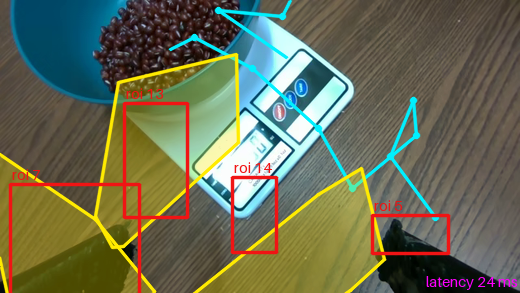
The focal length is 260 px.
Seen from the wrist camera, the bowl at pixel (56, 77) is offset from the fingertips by 5 in left.
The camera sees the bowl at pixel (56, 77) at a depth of 7 in.
